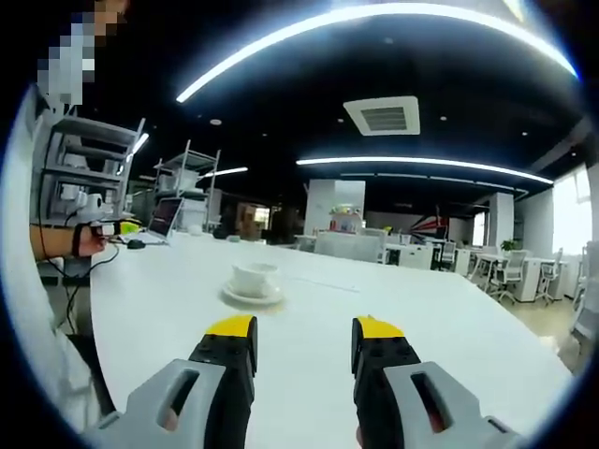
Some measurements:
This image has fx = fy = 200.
the spot at x=228, y=111 camera depth: 2.76 metres
point-to-point distance the spot at x=321, y=239–the spot at x=228, y=111: 2.77 metres
the spot at x=255, y=274 depth: 0.38 metres
measured depth of the spot at x=187, y=285: 0.41 metres
distance from camera to the spot at x=301, y=169: 5.28 metres
est. distance the spot at x=301, y=169 to the spot at x=187, y=285: 5.16 metres
